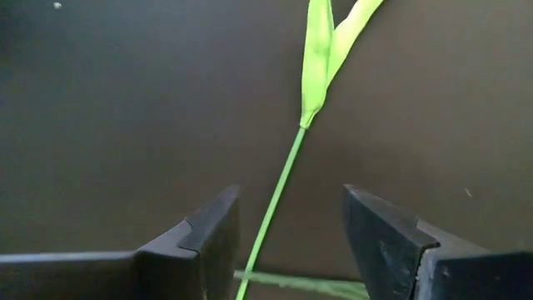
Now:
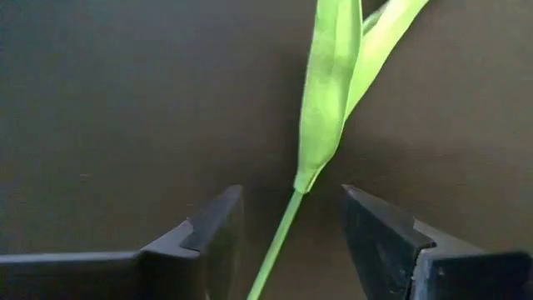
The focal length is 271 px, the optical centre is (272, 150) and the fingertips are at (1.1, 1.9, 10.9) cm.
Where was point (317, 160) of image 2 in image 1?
[313, 106]
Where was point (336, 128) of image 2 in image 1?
[322, 85]
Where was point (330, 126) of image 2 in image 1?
[318, 81]
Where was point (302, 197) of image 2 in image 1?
[303, 135]
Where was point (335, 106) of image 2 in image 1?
[321, 71]
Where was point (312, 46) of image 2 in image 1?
[306, 37]
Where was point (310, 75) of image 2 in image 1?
[305, 54]
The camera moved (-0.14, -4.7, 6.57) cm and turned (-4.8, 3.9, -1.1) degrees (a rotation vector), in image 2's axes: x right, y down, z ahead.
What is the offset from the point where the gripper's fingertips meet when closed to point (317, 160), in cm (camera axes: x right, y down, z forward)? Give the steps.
Match in image 1: (313, 106)
Lens distortion: small
With the camera's turn undone = (313, 106) rotated by (4.8, -3.9, 1.1) degrees = (296, 83)
Parallax in y = 83 - 160 = -77 px
Pixels from centre = 83 - 150 = -67 px
Depth = (focal length · move down - pixels from centre · move ahead) / parallax = (271 · (-4.7) - (-67) · 6.57) / (-77) = (-1273.7 - (-440.19)) / (-77) = -833.51 / (-77) = 10.8 cm
Right of the camera = (x - centre x) · depth / focal length = (317 - 272) · 10.8 / 271 = 1.8 cm
Down from the camera = (y - centre y) · depth / focal length = (160 - 150) · 10.8 / 271 = 0.4 cm
Offset = (right, down, depth) - fingertips = (1.8, 0.4, 10.8) - (1.1, 1.9, 10.9) = (0.7, -1.5, -0.1) cm
Between the fingers? maybe
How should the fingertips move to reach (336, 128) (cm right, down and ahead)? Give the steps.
Match in image 1: (322, 85)
Lens distortion: small
With the camera's turn undone = (322, 85) rotated by (4.8, -3.9, 1.1) degrees = (306, 62)
Parallax in y = 62 - 128 = -66 px
Pixels from centre = 62 - 150 = -88 px
Depth = (focal length · move down - pixels from centre · move ahead) / parallax = (271 · (-4.7) - (-88) · 6.57) / (-66) = (-1273.7 - (-578.16)) / (-66) = -695.54 / (-66) = 10.5 cm
Right of the camera = (x - centre x) · depth / focal length = (336 - 272) · 10.5 / 271 = 2.5 cm
Down from the camera = (y - centre y) · depth / focal length = (128 - 150) · 10.5 / 271 = -0.9 cm
Offset = (right, down, depth) - fingertips = (2.5, -0.9, 10.5) - (1.1, 1.9, 10.9) = (1.4, -2.8, -0.4) cm
Between the fingers? no
